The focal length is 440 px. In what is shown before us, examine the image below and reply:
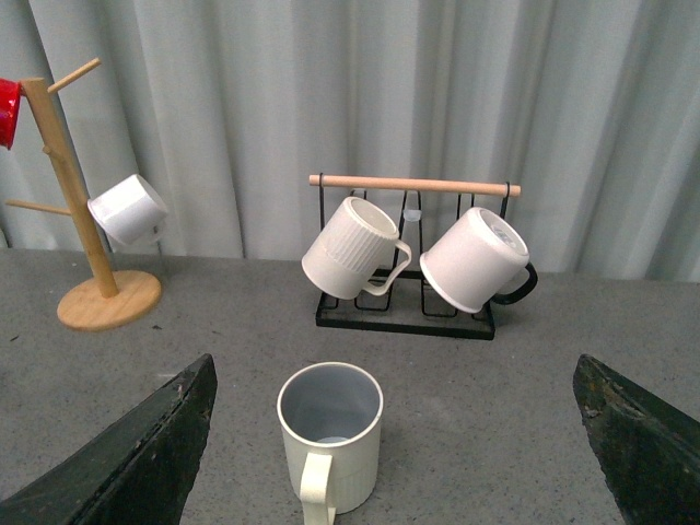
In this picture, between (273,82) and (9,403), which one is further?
(273,82)

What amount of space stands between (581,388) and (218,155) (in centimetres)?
60.7

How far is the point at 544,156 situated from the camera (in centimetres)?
62.8

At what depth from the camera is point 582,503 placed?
1.182ft

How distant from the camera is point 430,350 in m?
0.52

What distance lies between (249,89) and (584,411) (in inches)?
23.30

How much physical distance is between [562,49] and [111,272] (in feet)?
2.18

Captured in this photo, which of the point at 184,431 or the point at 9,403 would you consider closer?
the point at 184,431

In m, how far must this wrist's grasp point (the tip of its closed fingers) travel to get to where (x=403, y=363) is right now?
0.42

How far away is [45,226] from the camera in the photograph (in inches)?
28.46

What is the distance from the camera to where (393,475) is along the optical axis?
384mm

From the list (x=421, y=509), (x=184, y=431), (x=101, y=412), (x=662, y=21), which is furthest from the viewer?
(x=662, y=21)

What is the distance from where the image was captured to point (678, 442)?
0.233 feet

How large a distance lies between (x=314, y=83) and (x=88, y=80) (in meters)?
0.30

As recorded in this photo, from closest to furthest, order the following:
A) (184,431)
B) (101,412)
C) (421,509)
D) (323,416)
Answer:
1. (184,431)
2. (421,509)
3. (323,416)
4. (101,412)

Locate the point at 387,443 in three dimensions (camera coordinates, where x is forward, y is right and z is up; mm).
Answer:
(412, 35, -167)

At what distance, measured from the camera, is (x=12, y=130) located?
432 mm

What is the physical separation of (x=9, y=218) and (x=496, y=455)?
0.82 m

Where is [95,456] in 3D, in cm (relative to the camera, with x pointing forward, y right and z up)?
(6.7, -3.9, -2.9)

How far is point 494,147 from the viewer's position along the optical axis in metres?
0.60

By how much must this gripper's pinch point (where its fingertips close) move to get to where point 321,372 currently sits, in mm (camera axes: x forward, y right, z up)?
(268, -33, -66)

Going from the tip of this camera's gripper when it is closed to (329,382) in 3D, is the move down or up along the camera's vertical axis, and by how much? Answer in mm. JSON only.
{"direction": "down", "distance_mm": 76}

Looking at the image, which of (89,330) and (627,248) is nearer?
(89,330)

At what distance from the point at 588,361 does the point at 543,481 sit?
1.136 ft

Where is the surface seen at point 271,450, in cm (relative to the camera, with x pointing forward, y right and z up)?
(40.5, -7.4, -17.0)

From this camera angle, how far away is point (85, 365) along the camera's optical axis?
49.9 centimetres

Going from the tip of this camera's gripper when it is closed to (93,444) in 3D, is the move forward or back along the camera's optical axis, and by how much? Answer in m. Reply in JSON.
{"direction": "back", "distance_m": 0.031}
